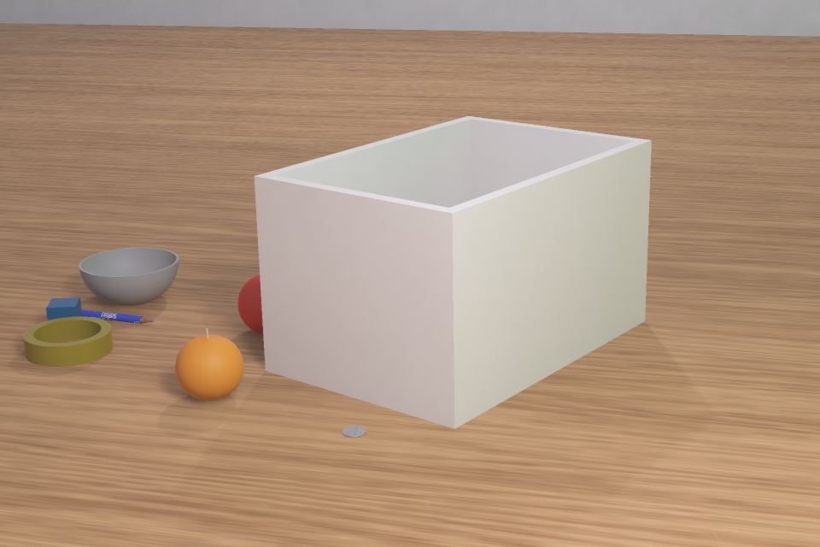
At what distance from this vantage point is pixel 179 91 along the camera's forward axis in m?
3.15

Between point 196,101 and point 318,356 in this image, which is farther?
point 196,101

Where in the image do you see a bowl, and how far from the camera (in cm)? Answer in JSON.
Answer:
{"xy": [130, 265], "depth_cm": 176.0}

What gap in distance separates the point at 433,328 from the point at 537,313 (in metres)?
0.15

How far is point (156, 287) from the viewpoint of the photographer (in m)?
1.67

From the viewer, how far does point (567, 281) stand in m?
1.44

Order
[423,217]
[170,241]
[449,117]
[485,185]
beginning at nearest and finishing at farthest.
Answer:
[423,217] < [485,185] < [170,241] < [449,117]

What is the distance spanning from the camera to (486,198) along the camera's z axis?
130.1 centimetres

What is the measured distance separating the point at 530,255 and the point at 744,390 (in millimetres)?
266

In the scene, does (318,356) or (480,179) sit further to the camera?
(480,179)

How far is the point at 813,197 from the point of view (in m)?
2.13

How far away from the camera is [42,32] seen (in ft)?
13.84

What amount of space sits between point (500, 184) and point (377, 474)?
0.55 meters

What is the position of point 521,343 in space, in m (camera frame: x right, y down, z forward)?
(0.116, 0.072, 1.391)

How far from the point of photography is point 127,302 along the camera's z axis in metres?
1.67

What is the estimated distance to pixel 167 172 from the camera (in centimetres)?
238.0

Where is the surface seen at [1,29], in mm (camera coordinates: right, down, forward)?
(-1310, -782, 4297)
